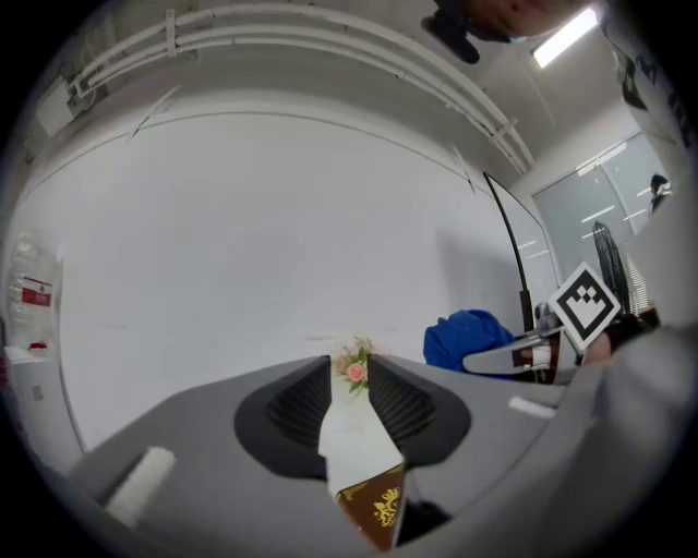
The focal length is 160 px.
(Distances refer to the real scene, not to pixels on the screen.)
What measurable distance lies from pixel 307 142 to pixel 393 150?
1.723 ft

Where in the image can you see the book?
[377,510]

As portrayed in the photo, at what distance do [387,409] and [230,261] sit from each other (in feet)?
1.746

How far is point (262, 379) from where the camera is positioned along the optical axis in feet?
0.229

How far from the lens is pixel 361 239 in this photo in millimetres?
594

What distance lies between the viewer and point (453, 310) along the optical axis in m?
0.662

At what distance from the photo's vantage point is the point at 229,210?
46.1 centimetres

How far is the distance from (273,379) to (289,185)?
0.657 m

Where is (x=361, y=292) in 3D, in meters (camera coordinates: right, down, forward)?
(0.037, 0.052, 0.540)

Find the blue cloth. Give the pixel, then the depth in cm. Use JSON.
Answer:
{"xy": [465, 338], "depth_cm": 17.5}

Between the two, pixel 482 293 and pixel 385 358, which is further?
pixel 482 293

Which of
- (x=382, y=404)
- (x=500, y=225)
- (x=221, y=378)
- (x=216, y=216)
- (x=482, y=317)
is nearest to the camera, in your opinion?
(x=382, y=404)

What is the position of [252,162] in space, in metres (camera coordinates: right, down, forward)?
(-0.397, -0.465, 0.529)

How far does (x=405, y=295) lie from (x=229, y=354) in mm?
600

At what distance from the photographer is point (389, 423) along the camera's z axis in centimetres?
8.1

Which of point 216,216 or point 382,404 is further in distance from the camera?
point 216,216

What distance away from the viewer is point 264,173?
0.535 metres

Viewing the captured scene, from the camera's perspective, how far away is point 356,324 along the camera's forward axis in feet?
1.660

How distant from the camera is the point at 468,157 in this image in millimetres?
1395
